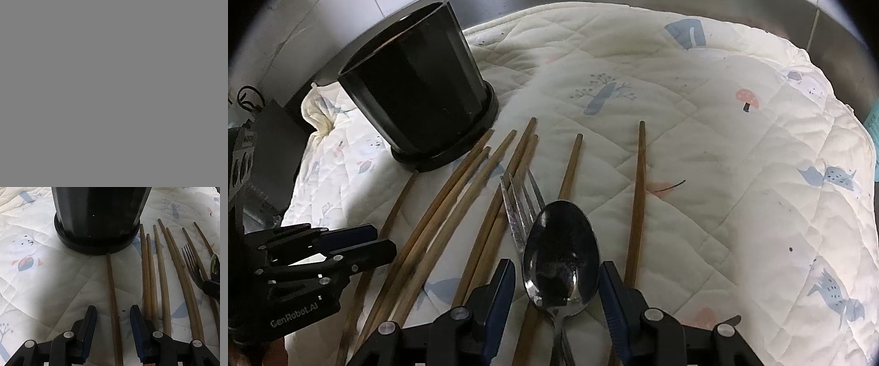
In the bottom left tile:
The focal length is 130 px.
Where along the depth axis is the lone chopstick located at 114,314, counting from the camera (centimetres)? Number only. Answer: 12.6
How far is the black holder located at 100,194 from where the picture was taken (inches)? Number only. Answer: 3.3
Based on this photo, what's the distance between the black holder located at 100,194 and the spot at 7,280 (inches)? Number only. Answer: 5.4
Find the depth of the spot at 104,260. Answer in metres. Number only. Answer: 0.150
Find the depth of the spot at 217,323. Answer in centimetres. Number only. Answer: 12.9
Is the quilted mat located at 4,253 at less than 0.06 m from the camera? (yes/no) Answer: no
